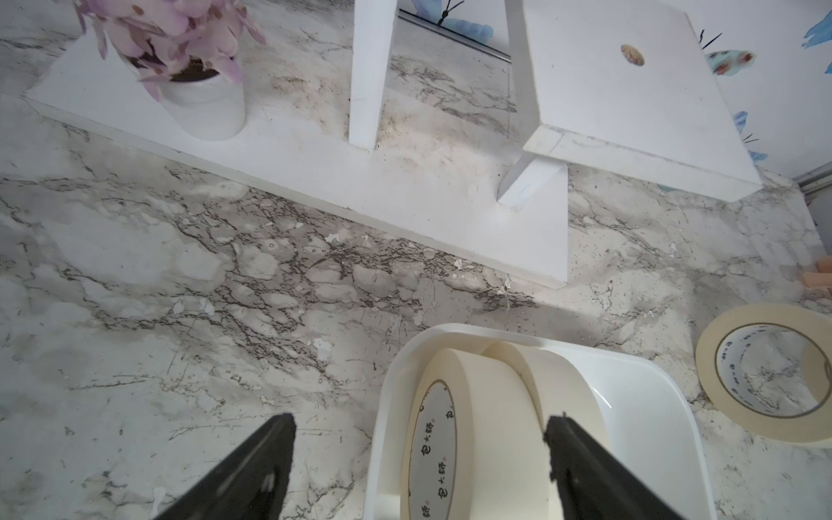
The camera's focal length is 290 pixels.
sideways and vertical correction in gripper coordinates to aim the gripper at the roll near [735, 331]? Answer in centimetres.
32.5 centimetres right, then 10.4 centimetres down

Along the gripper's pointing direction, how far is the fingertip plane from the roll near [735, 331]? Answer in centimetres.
17.6 centimetres

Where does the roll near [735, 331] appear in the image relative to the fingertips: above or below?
above

